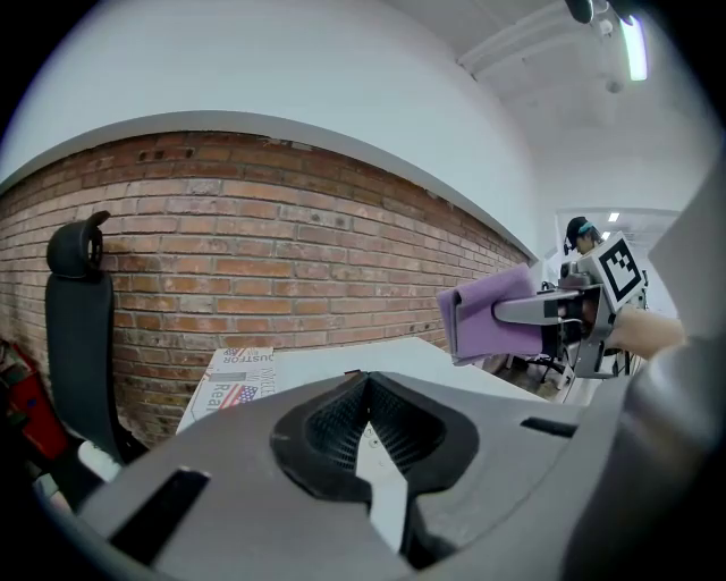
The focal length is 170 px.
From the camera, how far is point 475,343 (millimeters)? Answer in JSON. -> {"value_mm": 197}
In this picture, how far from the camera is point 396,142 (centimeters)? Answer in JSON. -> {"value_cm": 46.9}
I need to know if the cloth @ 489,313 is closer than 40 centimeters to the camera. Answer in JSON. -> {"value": true}
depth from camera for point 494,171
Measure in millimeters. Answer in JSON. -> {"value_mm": 771}
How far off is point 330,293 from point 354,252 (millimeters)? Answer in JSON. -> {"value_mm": 170}
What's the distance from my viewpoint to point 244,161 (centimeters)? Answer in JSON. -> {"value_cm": 39.5}
